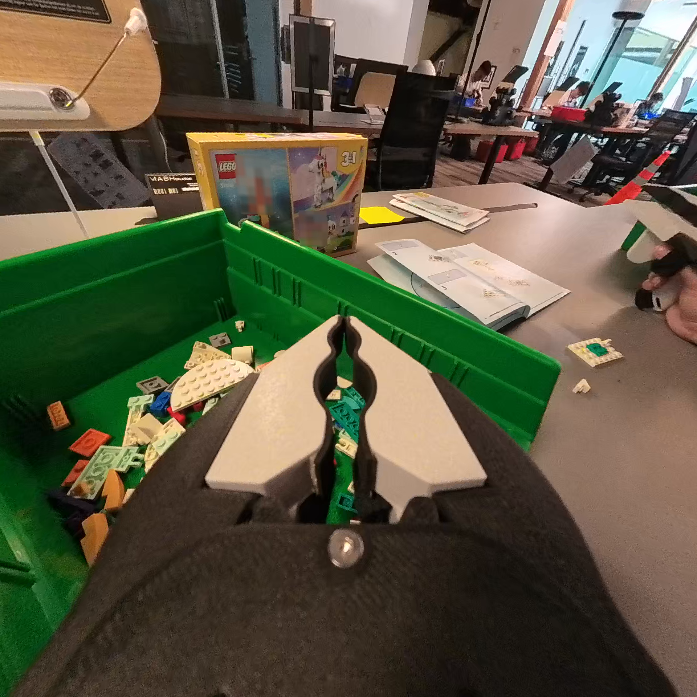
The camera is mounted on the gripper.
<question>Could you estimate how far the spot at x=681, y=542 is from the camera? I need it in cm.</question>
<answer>19.1 cm</answer>
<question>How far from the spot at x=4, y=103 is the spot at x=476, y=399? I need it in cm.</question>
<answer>34.7 cm</answer>
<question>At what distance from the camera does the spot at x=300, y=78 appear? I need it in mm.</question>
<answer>1705 mm</answer>
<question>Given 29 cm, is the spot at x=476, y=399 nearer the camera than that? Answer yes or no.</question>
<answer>Yes</answer>
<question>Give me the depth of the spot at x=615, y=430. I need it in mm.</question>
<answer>252 mm</answer>
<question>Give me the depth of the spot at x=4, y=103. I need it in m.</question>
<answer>0.184 m</answer>
